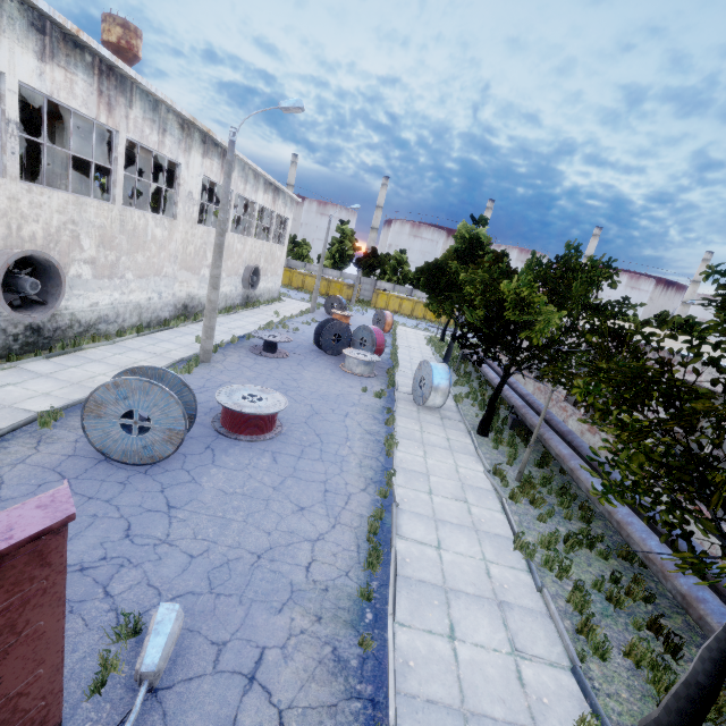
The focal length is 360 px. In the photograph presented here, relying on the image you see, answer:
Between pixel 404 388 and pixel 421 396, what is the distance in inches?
89.3

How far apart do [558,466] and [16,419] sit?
16455 millimetres

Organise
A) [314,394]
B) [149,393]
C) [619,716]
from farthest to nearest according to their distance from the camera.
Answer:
[314,394] > [149,393] > [619,716]

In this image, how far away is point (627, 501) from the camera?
3.72 meters

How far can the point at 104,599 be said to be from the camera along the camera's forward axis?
17.1 feet

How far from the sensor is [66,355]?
1281 cm

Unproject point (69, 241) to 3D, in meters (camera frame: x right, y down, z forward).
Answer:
(-10.27, -4.27, 12.72)

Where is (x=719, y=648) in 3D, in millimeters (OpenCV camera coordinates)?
(4549, 3638, 4629)

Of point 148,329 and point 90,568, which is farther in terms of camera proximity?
point 148,329

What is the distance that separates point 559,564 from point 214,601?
7.10 metres

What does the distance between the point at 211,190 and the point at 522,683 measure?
4052cm

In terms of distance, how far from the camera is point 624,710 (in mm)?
5414

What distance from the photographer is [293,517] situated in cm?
769

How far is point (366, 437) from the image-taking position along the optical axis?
39.8ft

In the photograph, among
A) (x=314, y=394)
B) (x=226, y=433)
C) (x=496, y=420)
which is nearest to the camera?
(x=226, y=433)

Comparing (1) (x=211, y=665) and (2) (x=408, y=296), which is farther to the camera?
(2) (x=408, y=296)

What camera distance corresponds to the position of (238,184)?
23609mm

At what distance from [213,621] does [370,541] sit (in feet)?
10.3

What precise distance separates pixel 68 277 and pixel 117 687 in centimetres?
1355

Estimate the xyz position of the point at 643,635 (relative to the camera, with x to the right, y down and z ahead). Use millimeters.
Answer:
(5287, 5138, 6836)

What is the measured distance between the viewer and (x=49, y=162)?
1449 cm

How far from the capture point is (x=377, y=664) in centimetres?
523

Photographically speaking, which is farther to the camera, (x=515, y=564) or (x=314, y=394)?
(x=314, y=394)
